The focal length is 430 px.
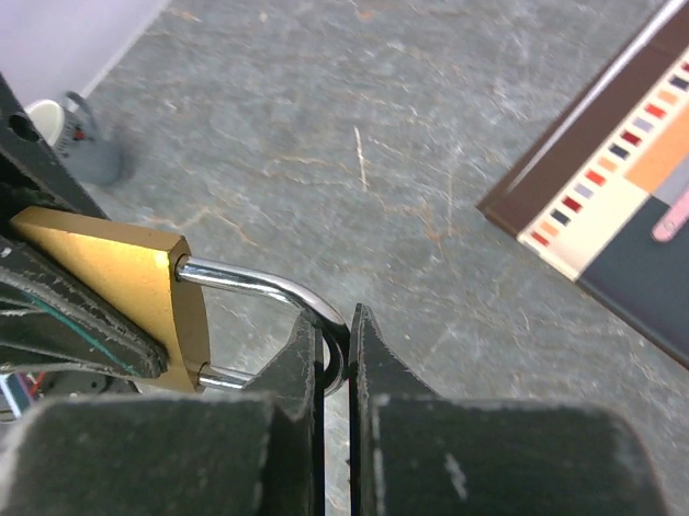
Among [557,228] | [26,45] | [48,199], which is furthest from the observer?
[26,45]

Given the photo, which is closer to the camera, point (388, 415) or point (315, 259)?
point (388, 415)

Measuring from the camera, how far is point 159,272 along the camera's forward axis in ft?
0.387

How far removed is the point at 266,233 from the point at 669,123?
0.350 meters

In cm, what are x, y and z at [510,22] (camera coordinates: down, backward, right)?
(-22.0, -39.6, 15.5)

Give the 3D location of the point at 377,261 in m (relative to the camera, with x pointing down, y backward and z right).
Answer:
(0.003, -0.375, 0.029)

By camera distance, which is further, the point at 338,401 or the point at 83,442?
the point at 338,401

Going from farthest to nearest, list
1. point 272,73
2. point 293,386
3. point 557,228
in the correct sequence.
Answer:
1. point 272,73
2. point 557,228
3. point 293,386

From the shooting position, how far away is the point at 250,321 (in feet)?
1.304

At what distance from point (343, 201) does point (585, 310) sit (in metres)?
0.219

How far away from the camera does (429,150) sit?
38.7 centimetres

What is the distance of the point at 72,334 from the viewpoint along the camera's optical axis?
12.8cm

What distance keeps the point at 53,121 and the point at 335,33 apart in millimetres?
302

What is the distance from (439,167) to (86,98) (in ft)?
1.557

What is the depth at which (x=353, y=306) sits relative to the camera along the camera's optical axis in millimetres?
371

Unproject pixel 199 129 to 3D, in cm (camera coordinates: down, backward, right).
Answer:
(-14.4, -47.9, -16.3)

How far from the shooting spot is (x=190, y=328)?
135mm

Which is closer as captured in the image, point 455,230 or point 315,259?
point 455,230

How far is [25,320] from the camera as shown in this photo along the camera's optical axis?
0.127 meters

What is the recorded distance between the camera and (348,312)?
14.60 inches

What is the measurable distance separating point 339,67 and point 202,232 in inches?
8.75

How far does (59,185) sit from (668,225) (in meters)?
0.367

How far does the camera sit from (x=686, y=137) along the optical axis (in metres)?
0.323
